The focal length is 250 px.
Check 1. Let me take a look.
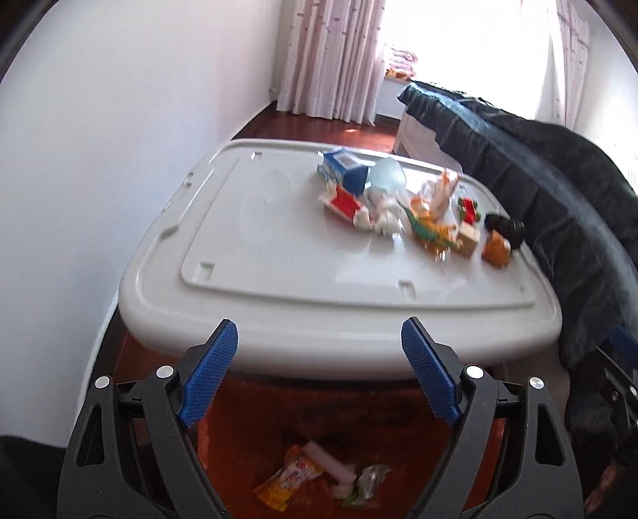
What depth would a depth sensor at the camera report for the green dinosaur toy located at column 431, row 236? around 30.7 cm
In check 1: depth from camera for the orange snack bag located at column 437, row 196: around 32.9 cm
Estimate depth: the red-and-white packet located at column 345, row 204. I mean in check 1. around 32.3 cm
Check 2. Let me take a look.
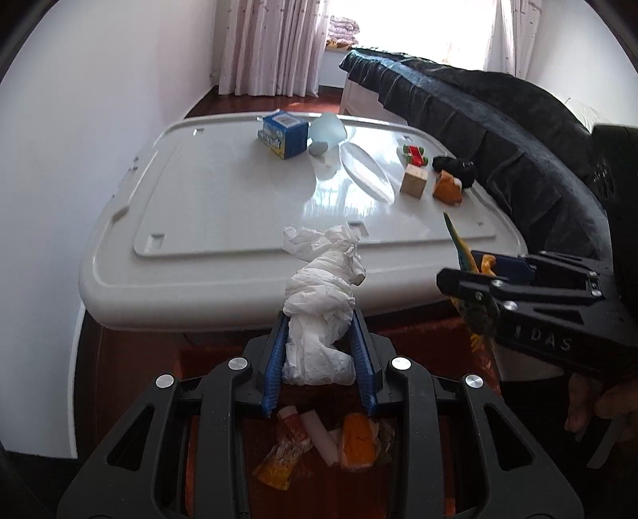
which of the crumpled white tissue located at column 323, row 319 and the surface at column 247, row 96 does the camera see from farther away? the surface at column 247, row 96
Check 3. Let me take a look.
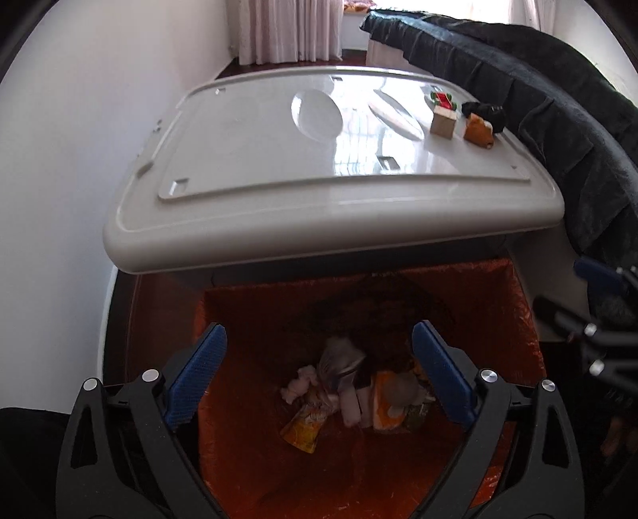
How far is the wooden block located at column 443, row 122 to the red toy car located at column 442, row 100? around 12.3 cm
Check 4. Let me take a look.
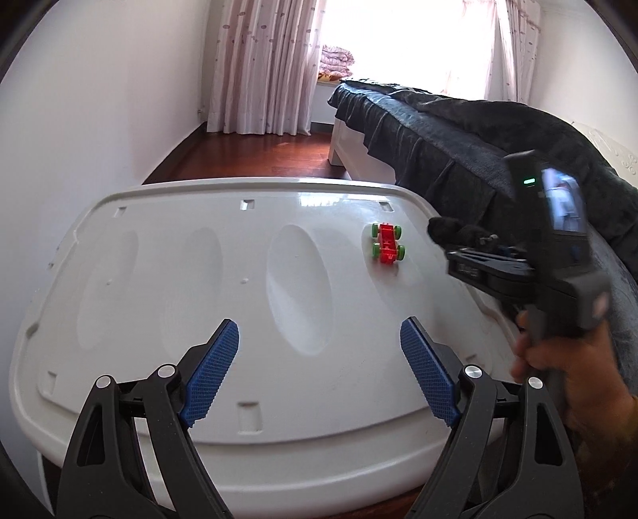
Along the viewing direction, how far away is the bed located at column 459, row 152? around 36.6 cm
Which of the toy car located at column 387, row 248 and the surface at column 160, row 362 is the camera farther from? the toy car located at column 387, row 248
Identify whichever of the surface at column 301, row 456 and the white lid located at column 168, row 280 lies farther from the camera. the white lid located at column 168, row 280
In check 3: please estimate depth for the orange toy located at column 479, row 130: around 27.0 cm
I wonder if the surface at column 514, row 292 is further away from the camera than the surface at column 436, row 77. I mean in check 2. no
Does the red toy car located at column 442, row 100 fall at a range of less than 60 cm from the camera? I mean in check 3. yes
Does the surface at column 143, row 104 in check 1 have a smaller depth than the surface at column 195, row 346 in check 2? no
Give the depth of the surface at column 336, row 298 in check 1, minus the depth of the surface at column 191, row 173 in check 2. -5.1 cm
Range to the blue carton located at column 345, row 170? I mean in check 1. around 33.6 cm
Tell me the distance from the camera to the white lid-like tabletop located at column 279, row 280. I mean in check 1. around 25.1 cm
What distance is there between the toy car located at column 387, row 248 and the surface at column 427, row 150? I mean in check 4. around 29.5 cm
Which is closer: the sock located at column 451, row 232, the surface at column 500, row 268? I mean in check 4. the surface at column 500, row 268
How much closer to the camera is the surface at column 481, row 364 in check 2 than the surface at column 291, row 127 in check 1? 130.0 cm
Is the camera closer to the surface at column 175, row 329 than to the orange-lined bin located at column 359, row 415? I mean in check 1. yes
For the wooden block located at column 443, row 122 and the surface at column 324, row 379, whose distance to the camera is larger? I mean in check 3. the surface at column 324, row 379
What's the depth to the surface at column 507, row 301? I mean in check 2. around 8.6 cm
